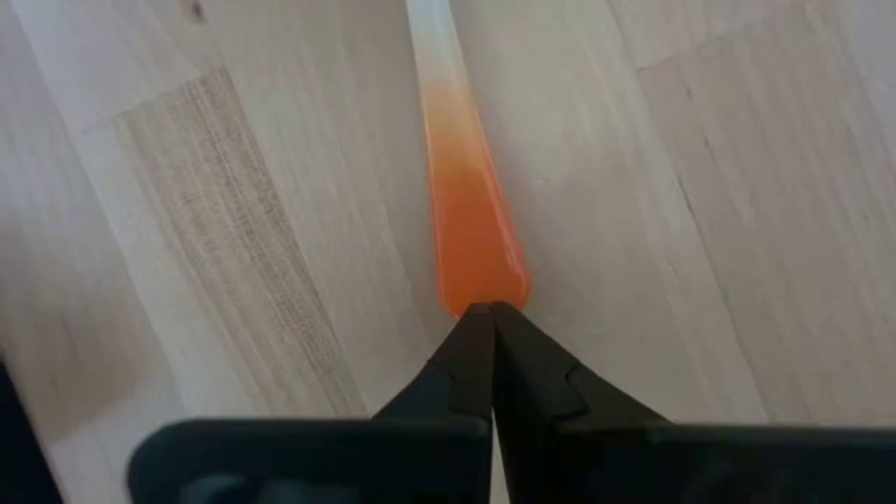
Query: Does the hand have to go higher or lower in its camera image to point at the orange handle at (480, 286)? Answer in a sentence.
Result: Go up.
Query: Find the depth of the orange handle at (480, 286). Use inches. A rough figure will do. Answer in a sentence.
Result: The depth is 4in.
